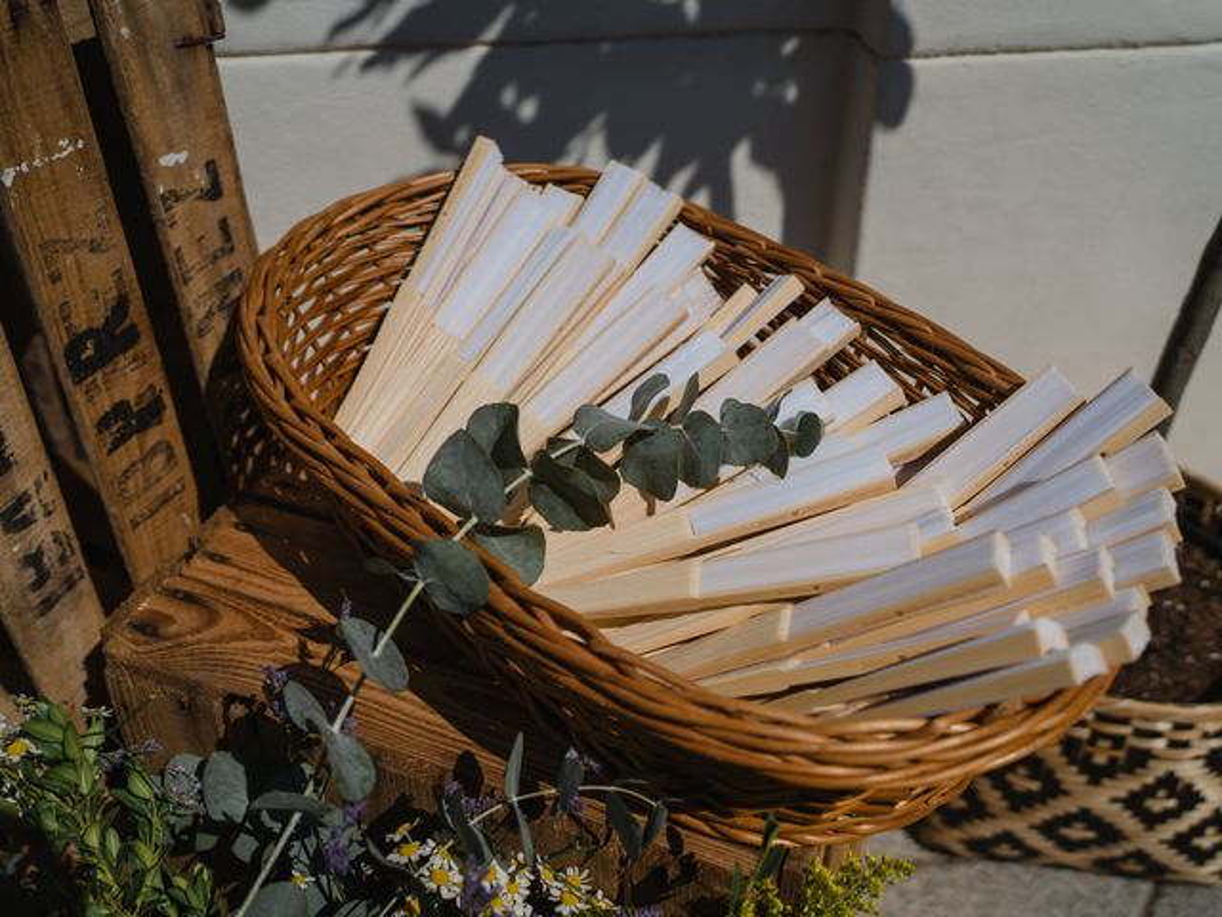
I'd like the real length of the wooden fan stick near (741, 575), please. (in millimeters) Leave out the unit. 198
check: width of the wooden fan stick near (741, 575) < 60 mm? (Y/N) Y
What's the depth to the wooden crate near (289, 629) (millimeters)? Leave out the unit. 1050
Find the distance between the wooden crate near (289, 629) and the wooden fan stick near (741, 575). (in millimeters) Leave out the unit. 289
Depth of the wicker basket near (552, 639) from the viewer (millimeters)? Leave out the unit. 863
